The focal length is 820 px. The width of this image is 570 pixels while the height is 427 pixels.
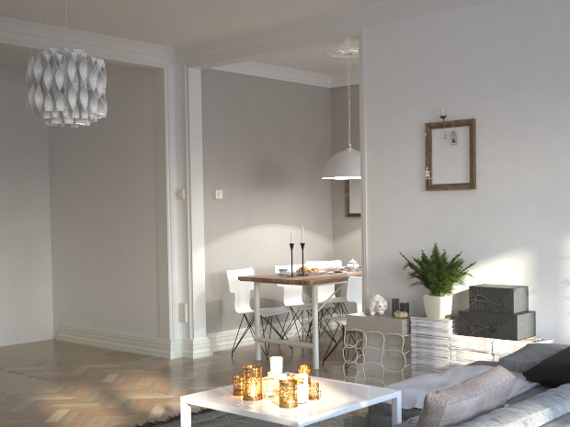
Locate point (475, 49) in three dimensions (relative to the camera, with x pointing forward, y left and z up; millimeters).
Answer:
(5349, -1261, 1088)

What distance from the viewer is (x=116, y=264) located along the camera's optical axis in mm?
7986

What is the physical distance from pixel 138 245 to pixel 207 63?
71.8 inches

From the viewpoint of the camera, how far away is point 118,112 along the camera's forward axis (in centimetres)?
792

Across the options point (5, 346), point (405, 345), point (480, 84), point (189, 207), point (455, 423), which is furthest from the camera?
point (5, 346)

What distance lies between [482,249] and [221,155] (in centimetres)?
329

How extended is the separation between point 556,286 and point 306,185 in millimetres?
4121

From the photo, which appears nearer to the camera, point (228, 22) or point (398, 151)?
point (398, 151)

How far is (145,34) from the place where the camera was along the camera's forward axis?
6.84 meters

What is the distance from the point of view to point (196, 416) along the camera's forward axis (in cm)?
526

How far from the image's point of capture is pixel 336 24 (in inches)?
241

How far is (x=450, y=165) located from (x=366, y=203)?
0.78 metres

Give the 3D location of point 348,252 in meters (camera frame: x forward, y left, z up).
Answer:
(8.88, -0.70, -0.43)

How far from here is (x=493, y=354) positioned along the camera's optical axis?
5019 mm

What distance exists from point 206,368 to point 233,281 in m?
0.97

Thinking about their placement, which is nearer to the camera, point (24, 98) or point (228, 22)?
point (228, 22)

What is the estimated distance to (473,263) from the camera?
5.37 m

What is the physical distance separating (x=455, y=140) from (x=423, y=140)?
263 mm

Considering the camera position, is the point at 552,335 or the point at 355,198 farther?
the point at 355,198

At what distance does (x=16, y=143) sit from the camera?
8.54m

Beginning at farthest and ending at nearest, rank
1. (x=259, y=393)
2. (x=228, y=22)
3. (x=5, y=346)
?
(x=5, y=346) → (x=228, y=22) → (x=259, y=393)

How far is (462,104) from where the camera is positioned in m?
5.42

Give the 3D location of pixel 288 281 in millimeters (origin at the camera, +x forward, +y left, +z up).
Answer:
(6769, -28, -565)
